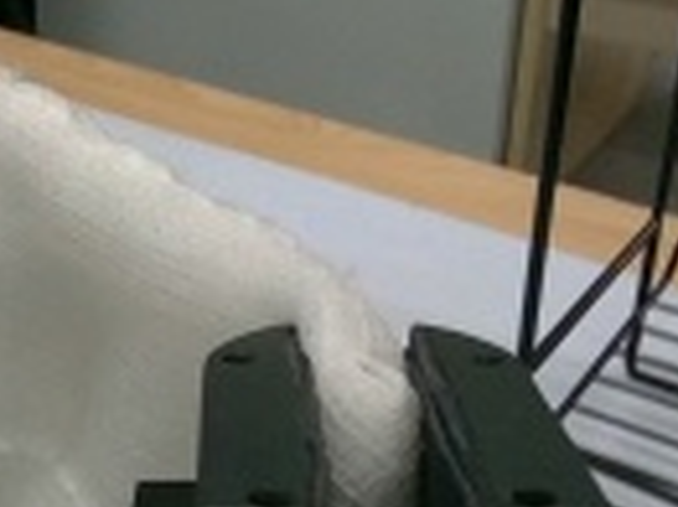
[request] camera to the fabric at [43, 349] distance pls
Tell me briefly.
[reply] The range from the camera to the fabric at [43, 349] is 143 mm.
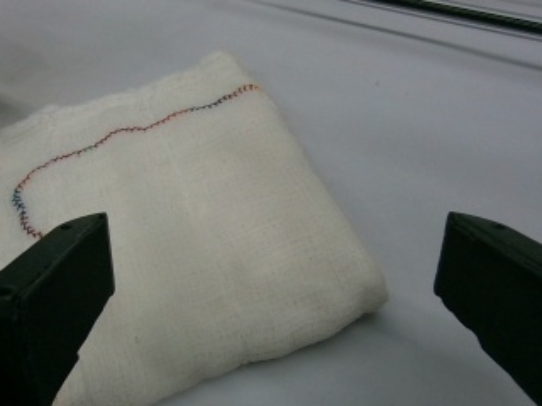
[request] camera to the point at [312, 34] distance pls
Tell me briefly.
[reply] The range from the camera to the point at [312, 34] is 206 mm.
